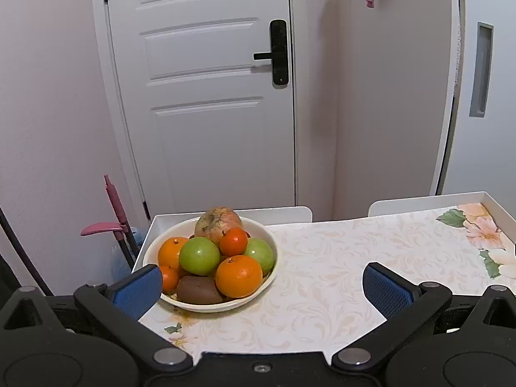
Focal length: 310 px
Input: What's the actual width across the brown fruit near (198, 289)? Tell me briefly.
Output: About 0.036 metres, judging by the image.
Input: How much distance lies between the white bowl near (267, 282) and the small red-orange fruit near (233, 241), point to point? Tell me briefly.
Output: About 0.067 metres, straight-line.
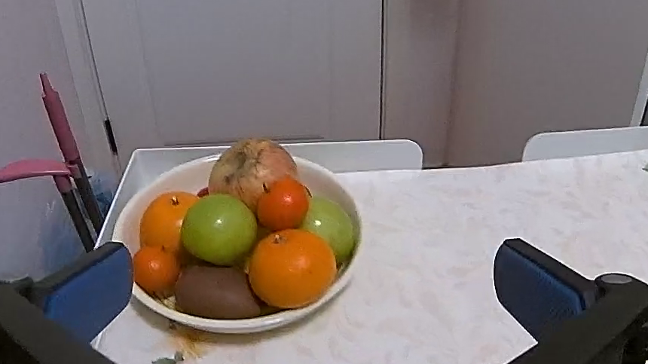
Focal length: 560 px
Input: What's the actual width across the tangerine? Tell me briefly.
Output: About 0.033 metres, judging by the image.
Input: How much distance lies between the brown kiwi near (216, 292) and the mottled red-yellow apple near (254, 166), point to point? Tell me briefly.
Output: About 0.098 metres, straight-line.
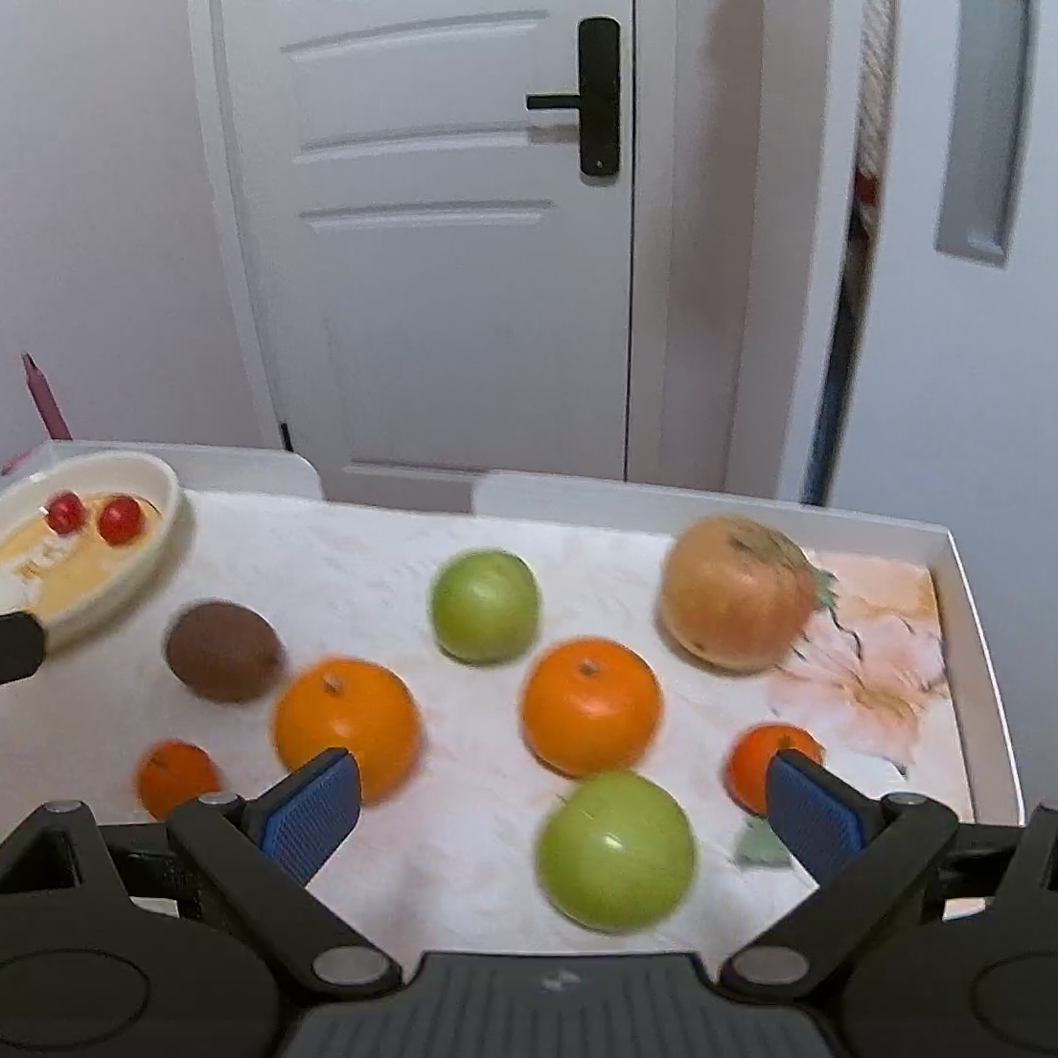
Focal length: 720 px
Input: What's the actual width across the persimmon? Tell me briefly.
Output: About 0.055 metres, judging by the image.
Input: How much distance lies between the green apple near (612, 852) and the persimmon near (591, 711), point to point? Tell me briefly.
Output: About 0.065 metres, straight-line.
